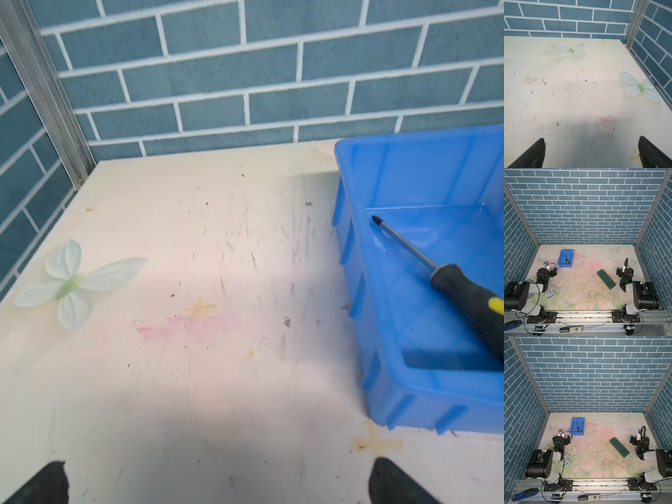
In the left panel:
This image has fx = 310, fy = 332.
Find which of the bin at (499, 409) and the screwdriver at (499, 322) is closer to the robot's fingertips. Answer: The bin
